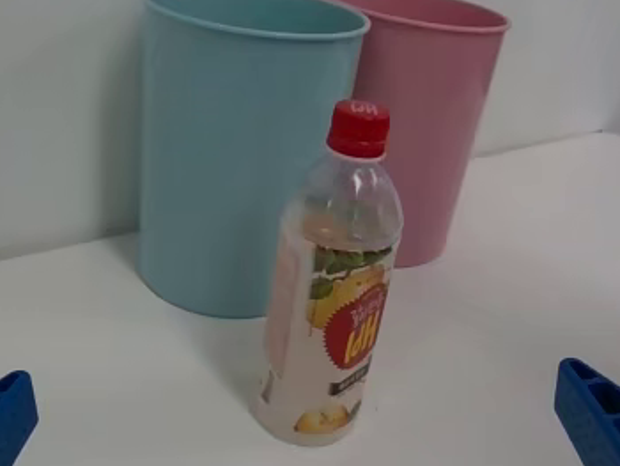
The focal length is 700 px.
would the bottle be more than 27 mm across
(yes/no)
Yes
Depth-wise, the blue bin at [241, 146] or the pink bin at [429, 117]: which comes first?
The blue bin
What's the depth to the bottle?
About 378 mm
